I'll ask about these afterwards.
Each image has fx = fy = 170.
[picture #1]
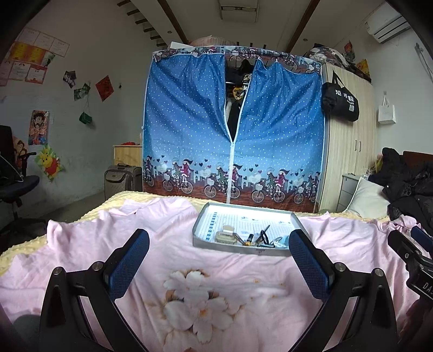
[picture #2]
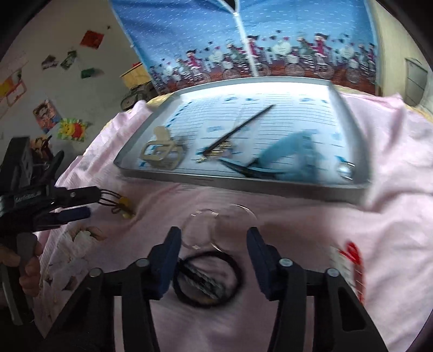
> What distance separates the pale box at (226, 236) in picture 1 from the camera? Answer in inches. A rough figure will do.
about 17in
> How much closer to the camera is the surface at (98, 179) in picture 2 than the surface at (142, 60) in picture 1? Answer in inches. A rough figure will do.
85in
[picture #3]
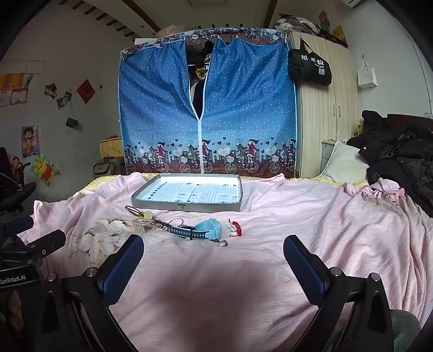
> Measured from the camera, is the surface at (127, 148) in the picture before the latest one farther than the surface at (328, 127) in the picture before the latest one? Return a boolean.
true
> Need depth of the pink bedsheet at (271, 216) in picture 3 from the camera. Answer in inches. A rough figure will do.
about 17in
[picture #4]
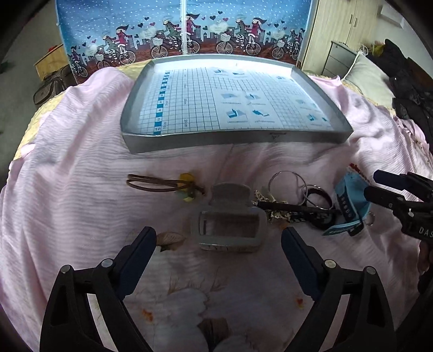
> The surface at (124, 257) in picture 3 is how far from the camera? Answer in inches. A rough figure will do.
about 3in
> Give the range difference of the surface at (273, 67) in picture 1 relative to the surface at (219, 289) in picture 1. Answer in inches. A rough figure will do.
about 32in
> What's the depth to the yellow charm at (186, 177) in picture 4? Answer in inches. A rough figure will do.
about 6in
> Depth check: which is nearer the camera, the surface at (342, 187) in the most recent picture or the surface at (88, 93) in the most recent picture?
the surface at (342, 187) in the most recent picture
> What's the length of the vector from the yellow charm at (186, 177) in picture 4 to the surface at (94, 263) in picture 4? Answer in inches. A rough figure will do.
about 5in
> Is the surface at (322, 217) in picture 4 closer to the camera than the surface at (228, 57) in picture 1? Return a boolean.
true
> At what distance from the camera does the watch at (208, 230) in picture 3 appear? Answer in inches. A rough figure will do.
about 14in
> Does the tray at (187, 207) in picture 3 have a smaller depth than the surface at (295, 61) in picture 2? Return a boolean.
true
